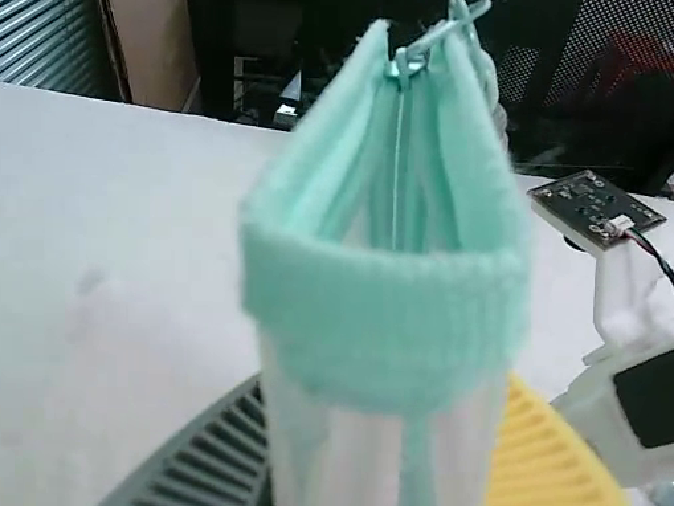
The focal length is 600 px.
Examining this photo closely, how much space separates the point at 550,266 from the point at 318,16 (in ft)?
1.118

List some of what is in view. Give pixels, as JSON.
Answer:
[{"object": "pouch", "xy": [388, 293]}]

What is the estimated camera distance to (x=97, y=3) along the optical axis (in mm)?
890

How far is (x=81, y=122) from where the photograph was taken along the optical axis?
1.469 feet

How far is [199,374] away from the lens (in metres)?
0.299

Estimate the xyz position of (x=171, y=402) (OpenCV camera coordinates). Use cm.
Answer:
(-7.7, 6.9, 28.5)

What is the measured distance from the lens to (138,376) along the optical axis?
0.293m

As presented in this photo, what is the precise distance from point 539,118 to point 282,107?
30.4cm

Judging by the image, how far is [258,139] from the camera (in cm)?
46.6

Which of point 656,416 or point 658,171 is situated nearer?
point 656,416

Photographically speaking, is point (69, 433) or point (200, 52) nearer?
point (69, 433)

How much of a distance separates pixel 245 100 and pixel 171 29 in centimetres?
42.9

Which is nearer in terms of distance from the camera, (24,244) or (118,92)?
(24,244)

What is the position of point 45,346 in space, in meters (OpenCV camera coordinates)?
(-0.141, 0.045, 0.299)

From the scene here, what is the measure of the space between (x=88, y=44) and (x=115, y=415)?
2.732 ft

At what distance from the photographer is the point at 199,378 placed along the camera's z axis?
0.297 metres

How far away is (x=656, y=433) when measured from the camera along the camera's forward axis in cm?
19.2

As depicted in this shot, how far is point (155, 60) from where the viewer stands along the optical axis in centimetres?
108.0
